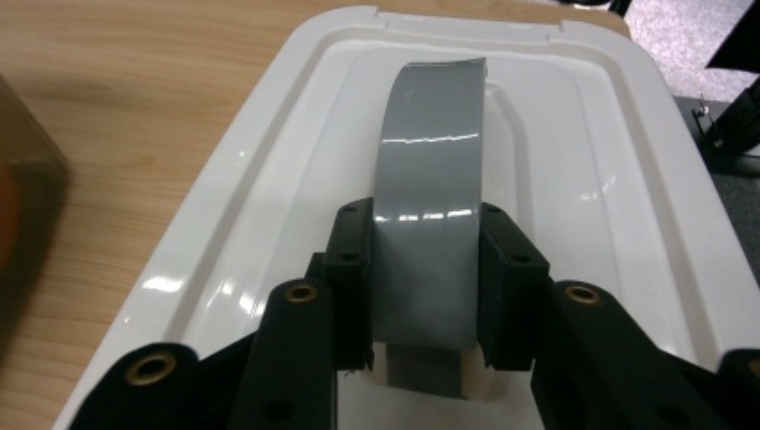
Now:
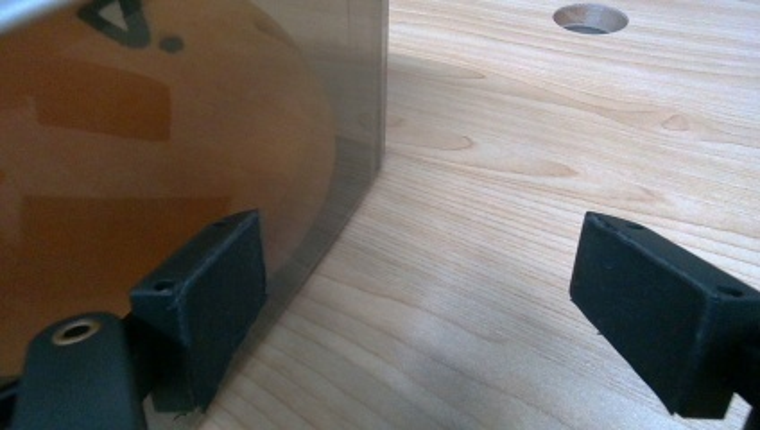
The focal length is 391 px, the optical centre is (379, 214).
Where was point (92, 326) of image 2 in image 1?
on the gripper
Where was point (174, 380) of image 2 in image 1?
on the gripper
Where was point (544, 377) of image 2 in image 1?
hidden
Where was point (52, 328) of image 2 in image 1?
on the gripper
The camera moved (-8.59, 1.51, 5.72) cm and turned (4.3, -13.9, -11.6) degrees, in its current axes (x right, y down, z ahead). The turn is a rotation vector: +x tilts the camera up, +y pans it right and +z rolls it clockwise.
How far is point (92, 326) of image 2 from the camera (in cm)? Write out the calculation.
Match in image 1: it moves with the camera, so can't triangulate
Depth ~ 6.0 cm
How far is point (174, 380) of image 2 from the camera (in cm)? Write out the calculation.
Match in image 1: it moves with the camera, so can't triangulate
Depth ~ 6.6 cm
